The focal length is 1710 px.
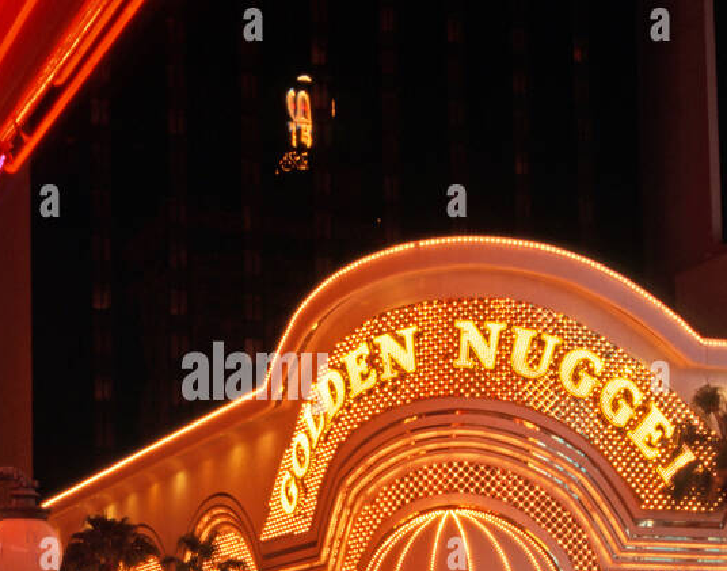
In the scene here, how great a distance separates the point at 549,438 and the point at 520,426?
3.38 ft

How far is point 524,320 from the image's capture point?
178ft

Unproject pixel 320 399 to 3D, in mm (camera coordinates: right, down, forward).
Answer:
(-1415, 3782, 56603)

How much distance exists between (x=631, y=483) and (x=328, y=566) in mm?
9990

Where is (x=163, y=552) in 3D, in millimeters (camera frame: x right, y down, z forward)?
(-9118, 12178, 76911)

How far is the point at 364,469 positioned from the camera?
53398 mm

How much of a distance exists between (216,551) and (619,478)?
838 inches

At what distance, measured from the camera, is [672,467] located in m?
54.3

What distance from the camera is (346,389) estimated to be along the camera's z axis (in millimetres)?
54968

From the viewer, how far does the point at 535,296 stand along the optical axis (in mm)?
54743

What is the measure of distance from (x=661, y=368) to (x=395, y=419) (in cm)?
916

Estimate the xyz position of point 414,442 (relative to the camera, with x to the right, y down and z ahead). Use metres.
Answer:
(1.56, 4.83, 52.33)

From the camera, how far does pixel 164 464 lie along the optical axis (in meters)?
76.6

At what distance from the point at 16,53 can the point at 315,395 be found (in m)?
50.1

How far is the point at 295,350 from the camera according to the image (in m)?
57.4

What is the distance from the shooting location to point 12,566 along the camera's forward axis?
9.09m

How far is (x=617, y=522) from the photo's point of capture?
5347 centimetres
